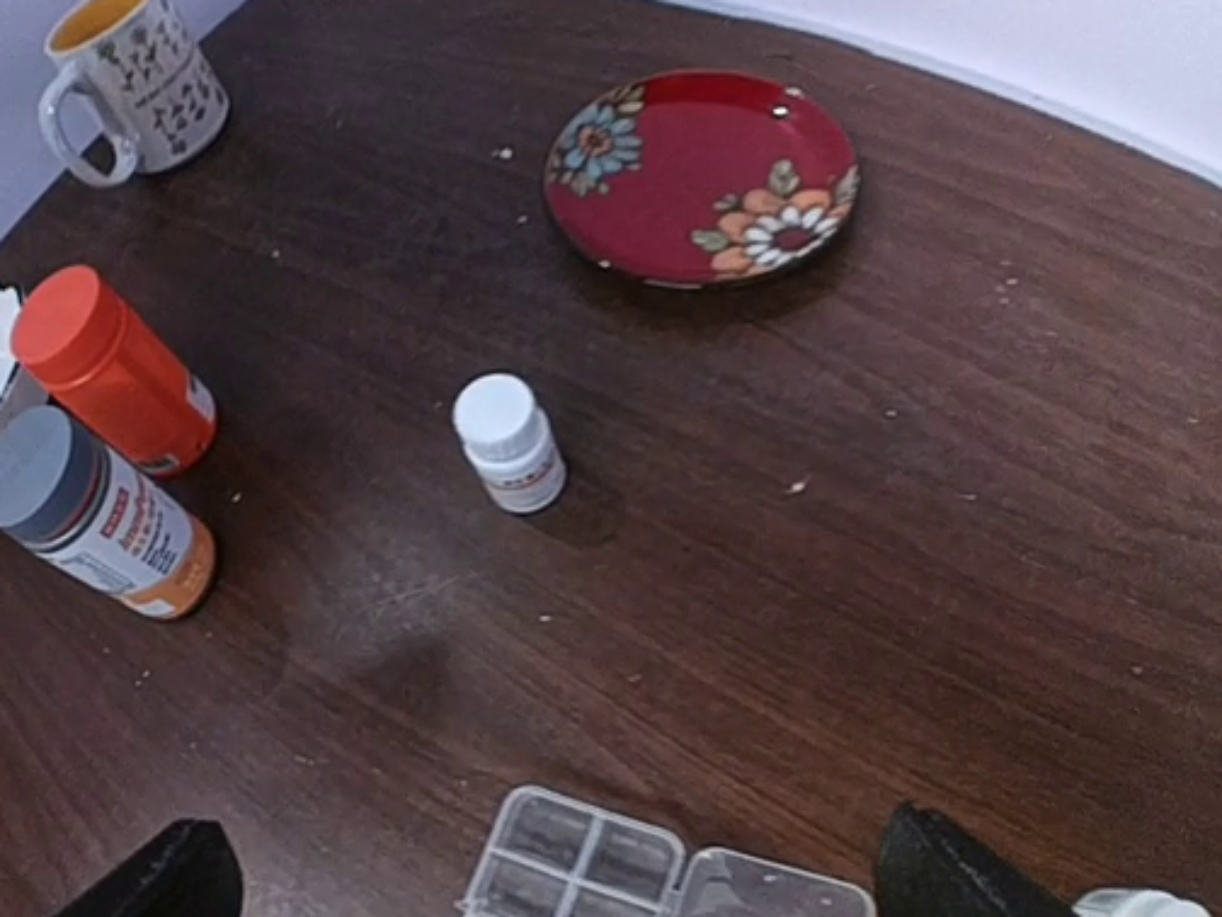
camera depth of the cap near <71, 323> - 29.9 cm
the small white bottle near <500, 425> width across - 3.2 cm
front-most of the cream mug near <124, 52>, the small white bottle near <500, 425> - the small white bottle
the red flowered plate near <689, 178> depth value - 40.3 cm
